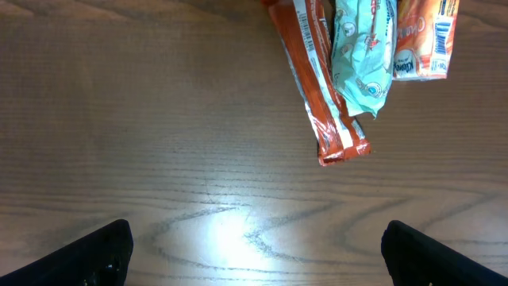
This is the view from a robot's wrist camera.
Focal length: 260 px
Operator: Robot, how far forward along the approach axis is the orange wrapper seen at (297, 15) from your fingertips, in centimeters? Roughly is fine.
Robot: ~17 centimeters
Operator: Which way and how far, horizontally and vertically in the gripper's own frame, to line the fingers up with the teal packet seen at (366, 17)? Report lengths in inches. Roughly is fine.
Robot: 4 inches right and 3 inches up
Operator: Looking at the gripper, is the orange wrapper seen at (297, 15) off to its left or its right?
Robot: right
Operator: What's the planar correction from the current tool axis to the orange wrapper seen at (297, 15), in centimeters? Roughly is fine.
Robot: 3 centimeters right and 7 centimeters up
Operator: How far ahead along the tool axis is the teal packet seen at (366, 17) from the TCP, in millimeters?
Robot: ~159 millimeters
